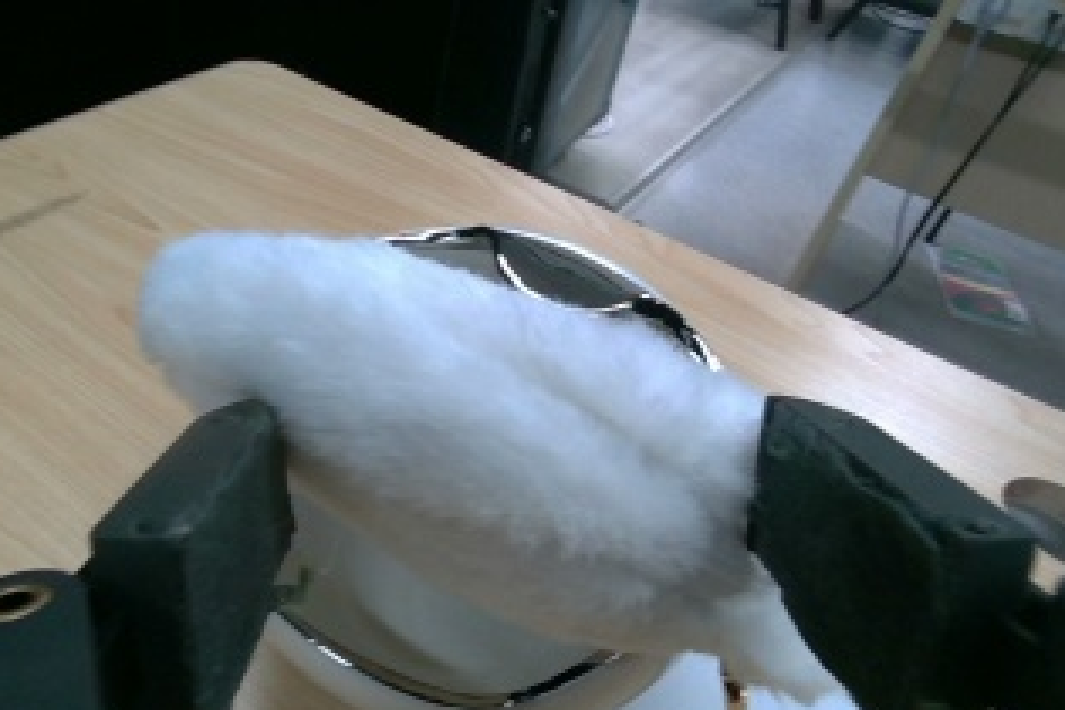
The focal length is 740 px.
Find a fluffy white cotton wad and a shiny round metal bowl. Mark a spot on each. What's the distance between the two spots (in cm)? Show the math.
Fluffy white cotton wad: pixel (518, 441), depth: about 9.4 cm
Shiny round metal bowl: pixel (461, 677), depth: about 14.7 cm
Gap in the image plane: about 5.1 cm
Depth gap = 14.7 - 9.4 = 5.3 cm
Distance = sqrt(gap in the image plane^2 + depth gap^2) = sqrt(5.1^2 + 5.3^2) = 7.4 cm
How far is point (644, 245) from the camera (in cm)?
42.2
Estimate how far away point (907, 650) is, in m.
0.070
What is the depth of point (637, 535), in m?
0.096
